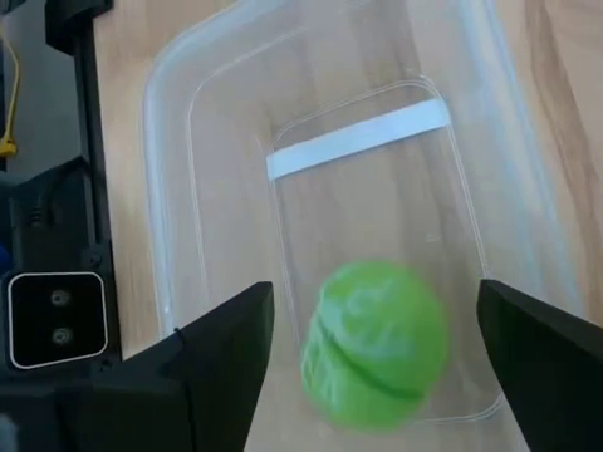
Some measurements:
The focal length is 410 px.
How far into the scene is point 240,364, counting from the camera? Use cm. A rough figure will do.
8cm
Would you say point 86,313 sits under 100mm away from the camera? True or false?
False
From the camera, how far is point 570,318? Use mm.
77mm
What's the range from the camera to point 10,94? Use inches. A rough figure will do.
72in
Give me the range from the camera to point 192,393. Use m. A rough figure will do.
0.06m
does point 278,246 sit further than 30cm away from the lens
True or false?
False
